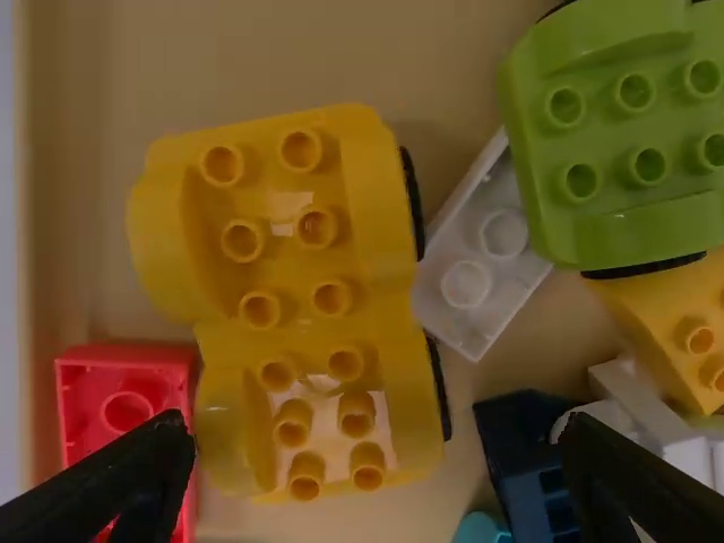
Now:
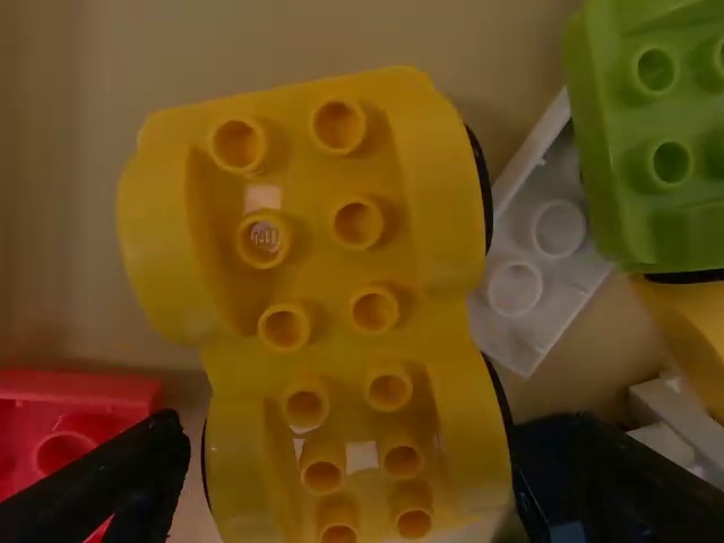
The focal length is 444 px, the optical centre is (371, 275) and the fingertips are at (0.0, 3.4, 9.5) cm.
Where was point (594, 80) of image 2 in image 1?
[518, 114]
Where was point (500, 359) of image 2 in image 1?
[453, 344]
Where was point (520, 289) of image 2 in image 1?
[472, 284]
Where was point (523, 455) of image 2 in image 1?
[484, 425]
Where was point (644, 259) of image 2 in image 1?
[567, 260]
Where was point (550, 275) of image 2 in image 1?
[497, 273]
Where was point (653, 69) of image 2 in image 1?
[567, 105]
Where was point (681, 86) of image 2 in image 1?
[588, 119]
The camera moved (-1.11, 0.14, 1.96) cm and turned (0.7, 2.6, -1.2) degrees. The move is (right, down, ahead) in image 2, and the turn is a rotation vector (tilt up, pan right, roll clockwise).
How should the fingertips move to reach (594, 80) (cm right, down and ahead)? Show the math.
Same point in image 1: (518, 114)
Lens distortion: small
With the camera's turn undone = (518, 114) rotated by (-0.7, -2.6, 1.2) degrees = (499, 125)
Disparity in x = 499 − 594 = -95 px
Pixels from centre = 499 − 371 = 128 px
Depth = (focal length × move right − pixels from centre × move ahead) ÷ disparity = (444 × (-1.11) − 128 × 1.96) ÷ (-95) = (-492.84 − 250.88) ÷ (-95) = -743.72 ÷ (-95) = 7.8 cm
Right of the camera = (x − centre x) × depth ÷ focal length = (594 − 371) × 7.8 ÷ 444 = 3.9 cm
Down from the camera = (y − centre y) × depth ÷ focal length = (80 − 275) × 7.8 ÷ 444 = -3.4 cm
From the fingertips = (right, down, depth) − fingertips = (3.9, -3.4, 7.8) − (0.0, 3.4, 9.5) = (3.9, -6.8, -1.7) cm
Between the fingers? no
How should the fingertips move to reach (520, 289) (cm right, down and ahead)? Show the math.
Same point in image 1: (472, 284)
Lens distortion: small
With the camera's turn undone = (472, 284) rotated by (-0.7, -2.6, 1.2) degrees = (451, 291)
Disparity in x = 451 − 520 = -69 px
Pixels from centre = 451 − 371 = 80 px
Depth = (focal length × move right − pixels from centre × move ahead) ÷ disparity = (444 × (-1.11) − 80 × 1.96) ÷ (-69) = (-492.84 − 156.8) ÷ (-69) = -649.64 ÷ (-69) = 9.4 cm
Right of the camera = (x − centre x) × depth ÷ focal length = (520 − 371) × 9.4 ÷ 444 = 3.2 cm
Down from the camera = (y − centre y) × depth ÷ focal length = (289 − 275) × 9.4 ÷ 444 = 0.3 cm
From the fingertips = (right, down, depth) − fingertips = (3.2, 0.3, 9.4) − (0.0, 3.4, 9.5) = (3.2, -3.1, -0.1) cm
Between the fingers? no
